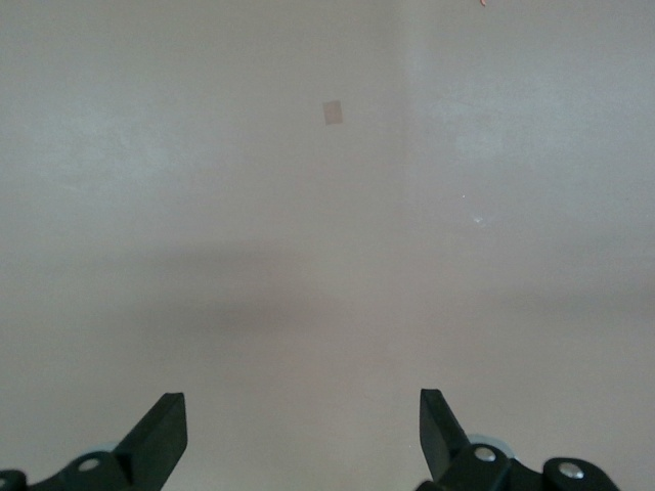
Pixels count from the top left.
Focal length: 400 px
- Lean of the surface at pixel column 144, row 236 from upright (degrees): 90°
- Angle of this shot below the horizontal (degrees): 79°
